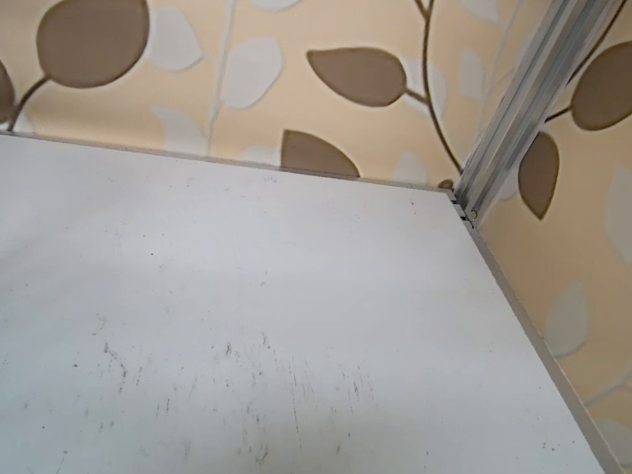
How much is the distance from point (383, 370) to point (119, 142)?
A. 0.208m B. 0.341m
B
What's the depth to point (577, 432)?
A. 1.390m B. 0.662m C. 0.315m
C
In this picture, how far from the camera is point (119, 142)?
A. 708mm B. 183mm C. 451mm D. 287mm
C
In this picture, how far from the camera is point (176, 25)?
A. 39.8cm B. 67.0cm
A
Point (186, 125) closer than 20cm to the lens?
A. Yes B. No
B
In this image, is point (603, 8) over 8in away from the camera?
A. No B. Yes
B
